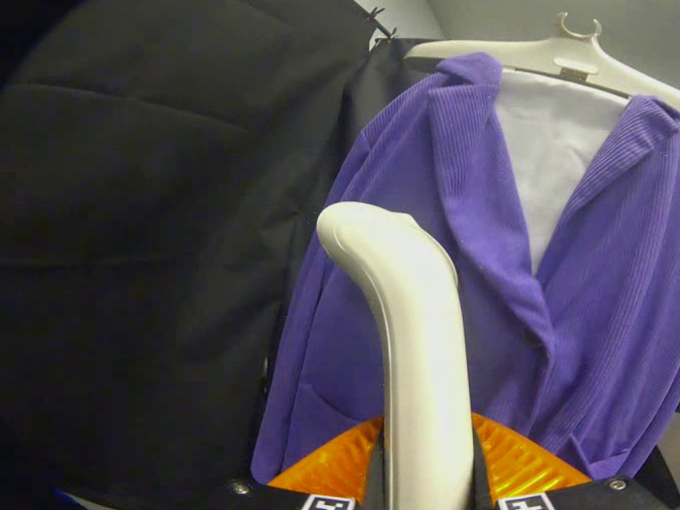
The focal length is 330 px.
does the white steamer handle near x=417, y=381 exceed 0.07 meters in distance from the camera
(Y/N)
Y
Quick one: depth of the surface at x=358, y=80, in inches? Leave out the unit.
38.8
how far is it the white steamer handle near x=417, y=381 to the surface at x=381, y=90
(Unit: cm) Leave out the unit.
113.4
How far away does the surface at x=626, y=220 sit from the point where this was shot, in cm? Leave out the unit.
17.0
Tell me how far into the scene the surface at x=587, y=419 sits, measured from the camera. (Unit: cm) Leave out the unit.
16.5
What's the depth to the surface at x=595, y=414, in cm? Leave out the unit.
16.6
